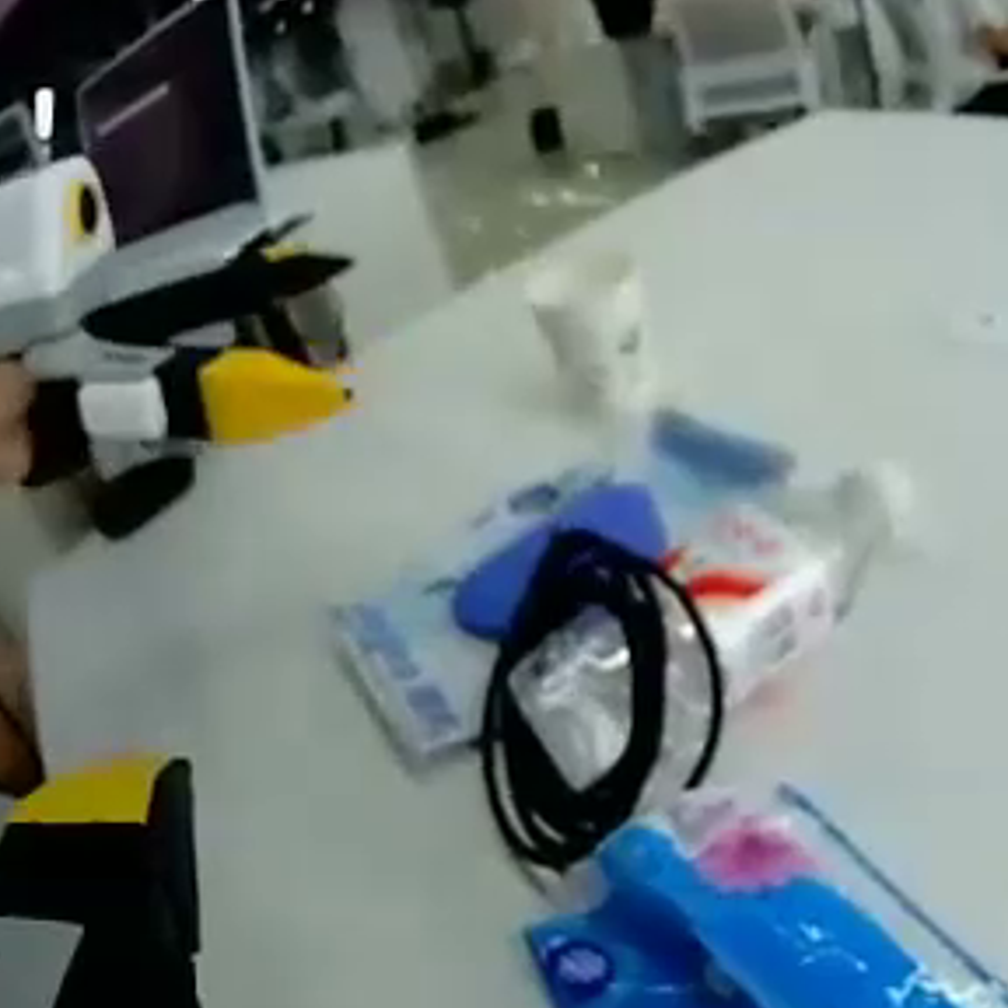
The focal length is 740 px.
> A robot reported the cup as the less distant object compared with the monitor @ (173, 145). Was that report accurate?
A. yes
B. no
A. yes
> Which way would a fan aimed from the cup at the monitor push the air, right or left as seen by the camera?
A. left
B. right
A. left
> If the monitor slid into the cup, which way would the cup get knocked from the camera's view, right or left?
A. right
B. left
A. right
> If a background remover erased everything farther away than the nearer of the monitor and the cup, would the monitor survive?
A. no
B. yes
A. no
